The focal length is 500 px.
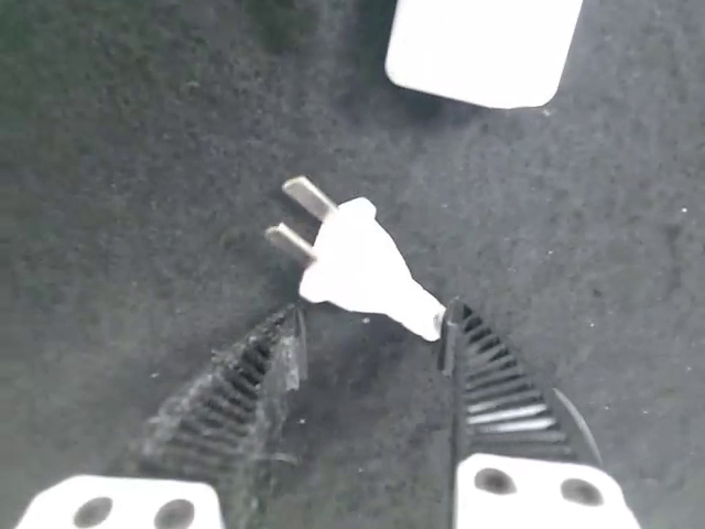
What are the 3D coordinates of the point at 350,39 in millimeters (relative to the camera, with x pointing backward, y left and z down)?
(-103, -1, -45)

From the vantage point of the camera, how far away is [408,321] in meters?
0.125

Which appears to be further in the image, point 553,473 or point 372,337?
point 372,337

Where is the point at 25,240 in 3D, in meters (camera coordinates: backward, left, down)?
(-0.101, 0.064, -0.003)

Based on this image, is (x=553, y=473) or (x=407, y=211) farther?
(x=407, y=211)

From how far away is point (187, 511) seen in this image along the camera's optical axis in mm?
72

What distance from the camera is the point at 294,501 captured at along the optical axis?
0.468 feet

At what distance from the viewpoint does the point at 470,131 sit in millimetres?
117

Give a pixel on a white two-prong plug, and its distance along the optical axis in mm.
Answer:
[354, 261], 113 mm

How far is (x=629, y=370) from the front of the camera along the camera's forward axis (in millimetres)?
160

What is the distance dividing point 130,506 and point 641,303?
0.145 metres

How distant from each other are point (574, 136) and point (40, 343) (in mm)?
133

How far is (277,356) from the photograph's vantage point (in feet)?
0.358

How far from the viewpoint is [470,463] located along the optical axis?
7.8 cm

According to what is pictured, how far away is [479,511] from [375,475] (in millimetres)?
83

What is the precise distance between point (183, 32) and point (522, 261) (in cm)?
9.7

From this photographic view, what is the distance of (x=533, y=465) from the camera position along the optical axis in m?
0.078

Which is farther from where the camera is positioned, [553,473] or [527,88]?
[527,88]
